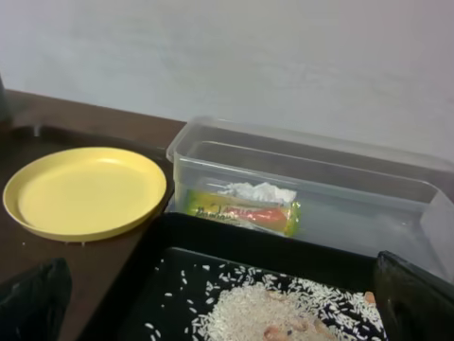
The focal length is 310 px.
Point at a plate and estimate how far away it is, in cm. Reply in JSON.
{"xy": [86, 192], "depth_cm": 38.8}
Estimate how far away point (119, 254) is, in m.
0.312
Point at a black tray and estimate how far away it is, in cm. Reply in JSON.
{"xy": [183, 238], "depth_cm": 32.1}
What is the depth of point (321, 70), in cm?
53.4
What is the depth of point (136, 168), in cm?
43.8
